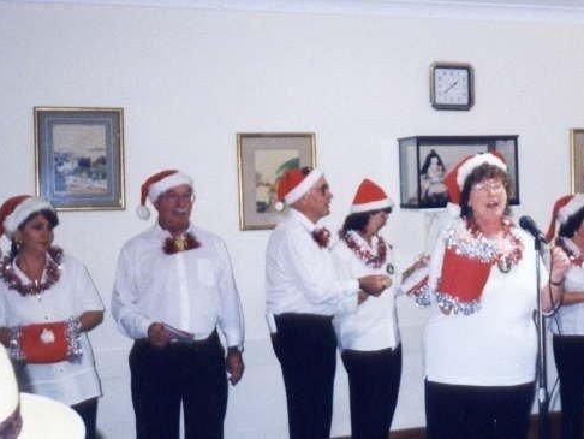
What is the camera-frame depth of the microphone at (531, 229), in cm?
304.9
